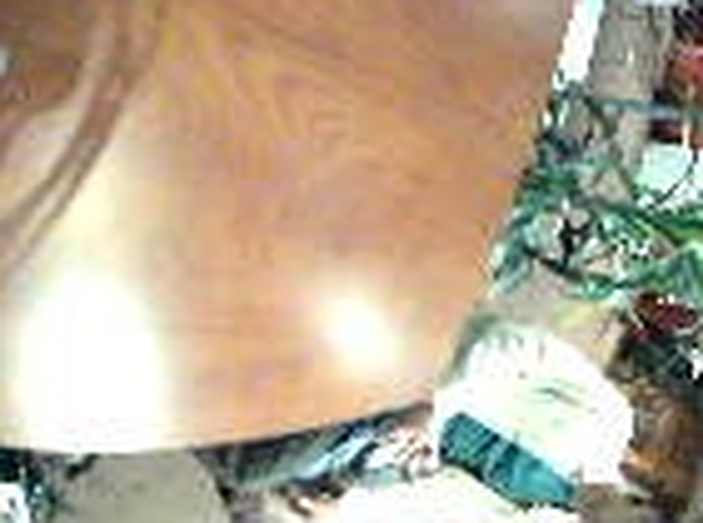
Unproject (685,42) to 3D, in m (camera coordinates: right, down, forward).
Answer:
(3.732, -2.293, 2.678)

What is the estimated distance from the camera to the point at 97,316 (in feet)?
0.690

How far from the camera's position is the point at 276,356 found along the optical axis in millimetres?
308

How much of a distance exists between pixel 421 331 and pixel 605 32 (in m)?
2.938

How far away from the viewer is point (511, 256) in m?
0.707

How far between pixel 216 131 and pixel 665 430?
300.80 inches

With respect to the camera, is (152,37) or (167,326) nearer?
(152,37)

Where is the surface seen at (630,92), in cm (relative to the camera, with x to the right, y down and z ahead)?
(255.6, -146.4, 260.8)

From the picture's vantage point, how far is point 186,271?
0.234 meters

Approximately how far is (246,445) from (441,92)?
663mm

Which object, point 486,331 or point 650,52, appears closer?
point 486,331

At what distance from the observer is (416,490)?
80.4cm

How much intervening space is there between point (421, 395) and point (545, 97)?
1.374ft

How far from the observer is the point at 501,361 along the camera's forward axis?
814mm

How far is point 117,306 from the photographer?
8.50 inches

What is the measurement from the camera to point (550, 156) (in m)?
0.708

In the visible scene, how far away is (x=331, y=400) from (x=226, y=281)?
7.32 inches

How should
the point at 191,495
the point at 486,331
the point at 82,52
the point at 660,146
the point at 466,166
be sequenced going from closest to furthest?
the point at 82,52 → the point at 466,166 → the point at 486,331 → the point at 191,495 → the point at 660,146

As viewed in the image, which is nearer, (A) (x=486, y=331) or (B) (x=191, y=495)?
(A) (x=486, y=331)

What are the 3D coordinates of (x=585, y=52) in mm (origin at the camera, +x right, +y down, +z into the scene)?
(726, -628, 898)

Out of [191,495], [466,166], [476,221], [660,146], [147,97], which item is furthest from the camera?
[660,146]

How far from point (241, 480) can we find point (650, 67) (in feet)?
14.573

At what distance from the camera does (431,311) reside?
417 millimetres
